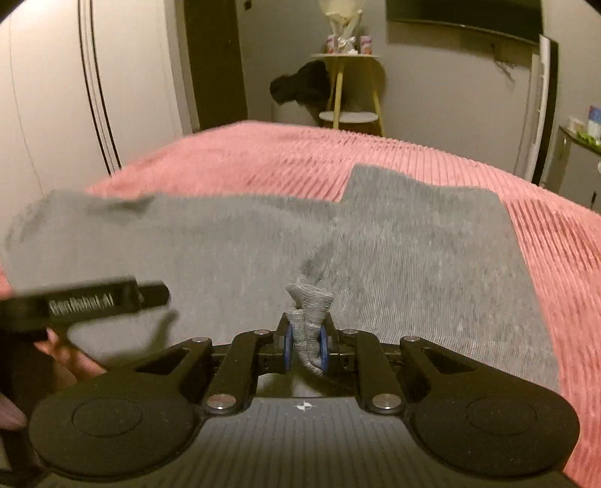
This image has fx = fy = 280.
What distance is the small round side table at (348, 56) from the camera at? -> 138.0 cm.
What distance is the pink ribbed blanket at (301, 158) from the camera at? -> 42.6 cm.
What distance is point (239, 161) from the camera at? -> 43.7 cm.
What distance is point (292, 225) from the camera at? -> 25.6 cm.
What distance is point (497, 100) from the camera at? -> 119.3 cm.
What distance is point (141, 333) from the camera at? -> 17.4 cm.
